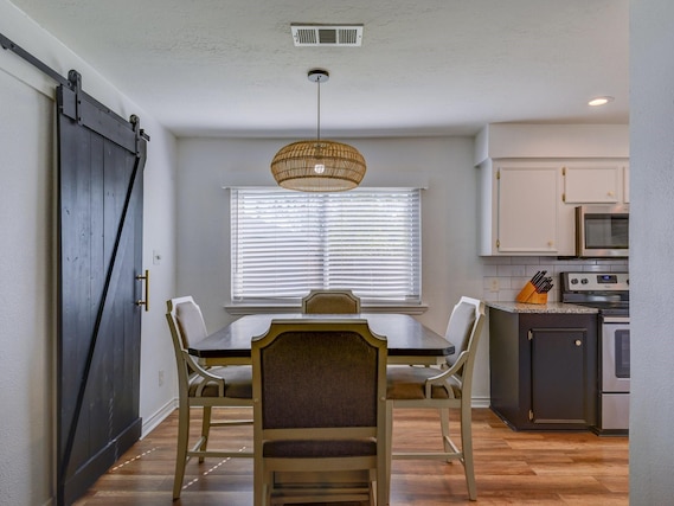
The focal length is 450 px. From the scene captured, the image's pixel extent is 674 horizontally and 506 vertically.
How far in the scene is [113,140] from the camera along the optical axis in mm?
2625

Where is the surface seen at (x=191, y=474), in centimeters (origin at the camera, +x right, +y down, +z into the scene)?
(-83, 126, 253)

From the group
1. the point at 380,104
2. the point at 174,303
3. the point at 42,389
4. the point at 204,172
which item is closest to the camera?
the point at 42,389

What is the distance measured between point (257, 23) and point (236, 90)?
0.85 m

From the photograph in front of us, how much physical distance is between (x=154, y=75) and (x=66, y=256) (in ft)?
3.89

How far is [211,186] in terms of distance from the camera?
3.94 m

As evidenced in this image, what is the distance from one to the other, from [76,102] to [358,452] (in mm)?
2123

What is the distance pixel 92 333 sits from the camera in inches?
94.7

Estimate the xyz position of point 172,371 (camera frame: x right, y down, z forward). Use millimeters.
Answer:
(-1382, 994, 3727)

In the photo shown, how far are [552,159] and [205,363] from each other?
3.05 m

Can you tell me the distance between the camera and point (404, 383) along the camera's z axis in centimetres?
239

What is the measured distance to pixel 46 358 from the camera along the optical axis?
2080 millimetres

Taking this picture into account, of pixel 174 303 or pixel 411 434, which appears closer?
pixel 174 303

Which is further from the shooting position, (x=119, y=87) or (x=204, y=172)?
(x=204, y=172)

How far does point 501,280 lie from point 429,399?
188 cm

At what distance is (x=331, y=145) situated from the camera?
2.40 metres

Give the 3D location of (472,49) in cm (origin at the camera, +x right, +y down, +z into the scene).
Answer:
(69, -105, 234)

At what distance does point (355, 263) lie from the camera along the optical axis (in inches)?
156

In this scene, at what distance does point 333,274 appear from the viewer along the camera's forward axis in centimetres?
397

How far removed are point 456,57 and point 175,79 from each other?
1.63 metres

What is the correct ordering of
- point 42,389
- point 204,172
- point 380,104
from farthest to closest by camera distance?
point 204,172
point 380,104
point 42,389

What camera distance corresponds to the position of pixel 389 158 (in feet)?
13.1

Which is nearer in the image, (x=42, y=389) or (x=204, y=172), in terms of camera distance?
(x=42, y=389)
